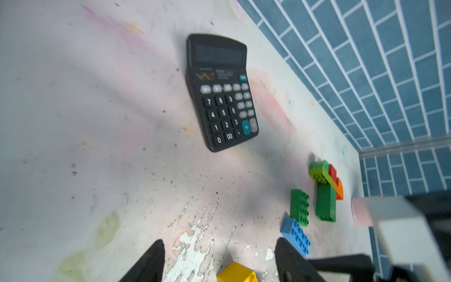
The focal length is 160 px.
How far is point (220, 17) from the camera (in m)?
0.30
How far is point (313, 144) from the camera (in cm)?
45.8
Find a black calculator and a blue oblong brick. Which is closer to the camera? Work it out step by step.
Black calculator: pixel (220, 92), depth ≈ 23.3 cm
Blue oblong brick: pixel (295, 235), depth ≈ 27.7 cm
Compare the depths: 23.3 < 27.7
Answer: black calculator
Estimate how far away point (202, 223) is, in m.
0.20
